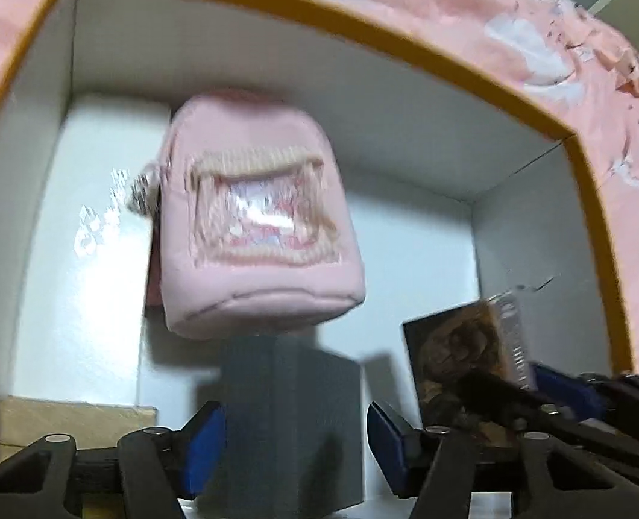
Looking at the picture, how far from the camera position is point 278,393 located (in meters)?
0.14

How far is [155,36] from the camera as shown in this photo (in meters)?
0.18

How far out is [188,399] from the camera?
193mm

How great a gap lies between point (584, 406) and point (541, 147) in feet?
0.59

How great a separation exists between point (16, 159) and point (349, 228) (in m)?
0.14

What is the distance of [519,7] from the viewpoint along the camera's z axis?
1.789 feet

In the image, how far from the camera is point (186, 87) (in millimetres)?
217

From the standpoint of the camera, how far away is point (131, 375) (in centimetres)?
16.8

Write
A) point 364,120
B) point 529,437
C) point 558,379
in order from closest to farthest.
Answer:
point 529,437, point 558,379, point 364,120

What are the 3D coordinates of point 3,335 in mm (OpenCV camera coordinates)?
(-117, 25, 135)

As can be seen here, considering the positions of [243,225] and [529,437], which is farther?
[243,225]

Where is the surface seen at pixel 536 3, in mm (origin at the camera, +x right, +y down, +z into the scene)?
(435, -523, 721)

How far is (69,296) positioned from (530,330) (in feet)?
0.88

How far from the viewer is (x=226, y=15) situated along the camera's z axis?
179 mm

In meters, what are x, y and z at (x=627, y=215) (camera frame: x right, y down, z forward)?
(0.320, -0.054, 0.387)

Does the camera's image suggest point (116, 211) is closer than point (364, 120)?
Yes

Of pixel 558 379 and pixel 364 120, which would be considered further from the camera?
pixel 364 120

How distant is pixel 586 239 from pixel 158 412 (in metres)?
0.26

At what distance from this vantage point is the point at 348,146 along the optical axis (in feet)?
0.91

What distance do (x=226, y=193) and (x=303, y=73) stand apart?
0.08 meters

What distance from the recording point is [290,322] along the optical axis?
0.619ft

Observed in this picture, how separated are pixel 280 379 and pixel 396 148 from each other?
187 mm

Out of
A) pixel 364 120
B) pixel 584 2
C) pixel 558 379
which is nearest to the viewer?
pixel 558 379
